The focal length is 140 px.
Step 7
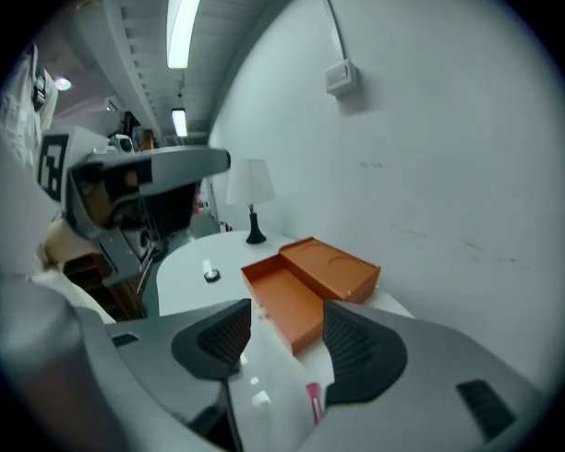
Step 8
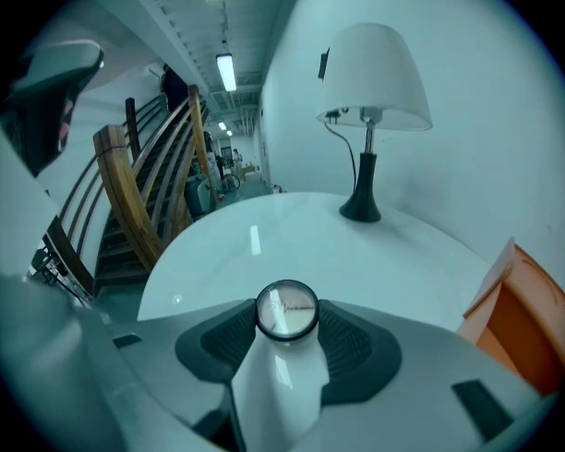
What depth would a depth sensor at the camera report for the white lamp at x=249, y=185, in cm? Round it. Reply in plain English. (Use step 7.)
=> The camera is 49 cm from the white lamp at x=249, y=185.
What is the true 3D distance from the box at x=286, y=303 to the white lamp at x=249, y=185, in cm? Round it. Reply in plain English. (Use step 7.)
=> It's about 40 cm.
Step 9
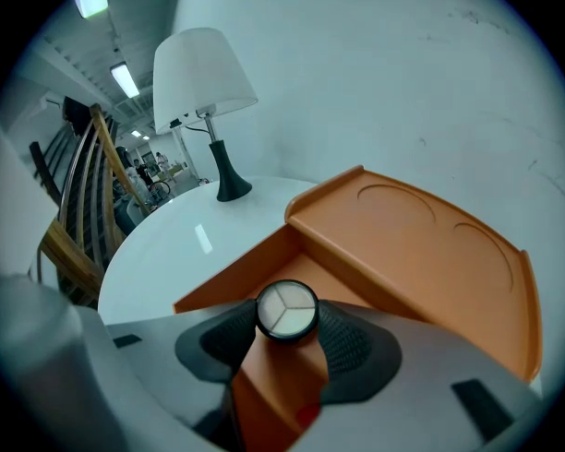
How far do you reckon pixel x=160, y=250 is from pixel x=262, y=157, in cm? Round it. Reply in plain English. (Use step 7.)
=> Roughly 247 cm.
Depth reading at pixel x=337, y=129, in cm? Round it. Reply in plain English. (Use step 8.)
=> Estimated at 53 cm.
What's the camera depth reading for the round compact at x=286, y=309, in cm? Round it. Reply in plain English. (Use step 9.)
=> I'd say 9 cm.
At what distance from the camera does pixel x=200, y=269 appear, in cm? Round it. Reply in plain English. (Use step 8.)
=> I'd say 19 cm.
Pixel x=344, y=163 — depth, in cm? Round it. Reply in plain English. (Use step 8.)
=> 55 cm from the camera.
